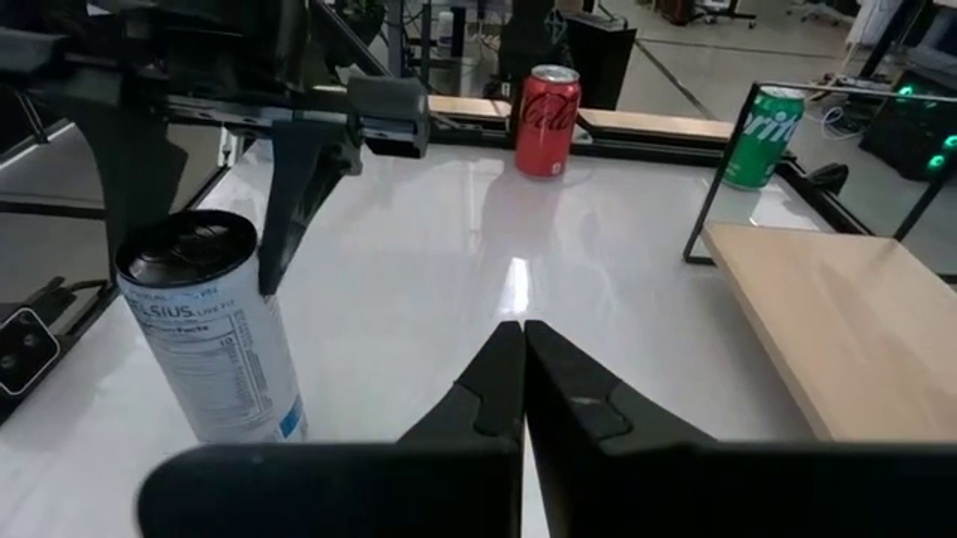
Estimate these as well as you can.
camera depth of the red canned beverage = 21.5 inches
physical length of the red canned beverage = 5.0 inches
grip width for the red canned beverage = 2.5 inches
true distance the can near <187, 262> to the red canned beverage near <554, 90> = 17.7 inches
the can near <187, 262> depth value = 7.8 inches
